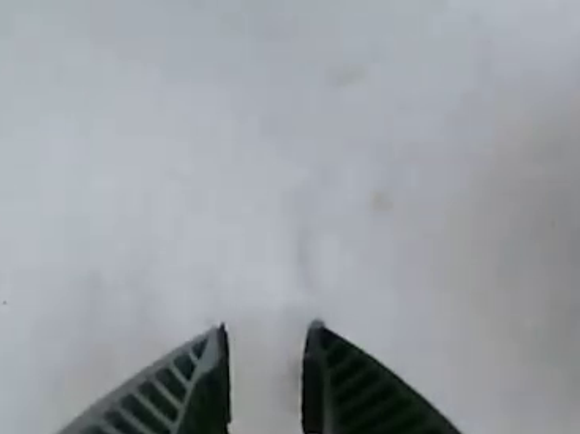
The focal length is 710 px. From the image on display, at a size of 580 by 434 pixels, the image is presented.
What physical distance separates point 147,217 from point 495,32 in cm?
10.4

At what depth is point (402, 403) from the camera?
0.11m

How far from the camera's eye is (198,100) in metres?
0.21

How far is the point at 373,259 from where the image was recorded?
0.17 m

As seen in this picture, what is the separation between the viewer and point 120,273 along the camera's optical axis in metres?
0.20

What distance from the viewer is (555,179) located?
158 millimetres

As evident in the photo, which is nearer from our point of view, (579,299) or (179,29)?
(579,299)

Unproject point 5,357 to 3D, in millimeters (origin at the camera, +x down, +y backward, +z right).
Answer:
(40, -203, -82)

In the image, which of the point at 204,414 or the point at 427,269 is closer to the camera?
the point at 204,414

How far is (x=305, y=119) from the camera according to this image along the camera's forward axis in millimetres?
191

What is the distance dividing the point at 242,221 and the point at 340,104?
0.132ft

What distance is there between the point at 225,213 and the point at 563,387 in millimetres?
92

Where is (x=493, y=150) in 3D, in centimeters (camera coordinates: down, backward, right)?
(-1.5, -16.6, 4.7)

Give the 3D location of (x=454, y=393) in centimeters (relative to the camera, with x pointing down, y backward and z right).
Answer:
(3.7, -14.9, 3.4)

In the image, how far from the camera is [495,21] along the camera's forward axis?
17.9 cm

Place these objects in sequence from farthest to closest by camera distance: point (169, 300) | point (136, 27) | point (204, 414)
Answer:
point (136, 27)
point (169, 300)
point (204, 414)

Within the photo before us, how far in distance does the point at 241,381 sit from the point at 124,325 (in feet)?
0.13

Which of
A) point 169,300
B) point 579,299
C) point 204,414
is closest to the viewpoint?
point 204,414

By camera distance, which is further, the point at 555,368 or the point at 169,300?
the point at 169,300

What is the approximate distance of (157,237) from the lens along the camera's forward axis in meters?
0.20

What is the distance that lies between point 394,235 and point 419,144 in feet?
0.08

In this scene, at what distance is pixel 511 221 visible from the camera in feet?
0.52

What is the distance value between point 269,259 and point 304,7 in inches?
3.03
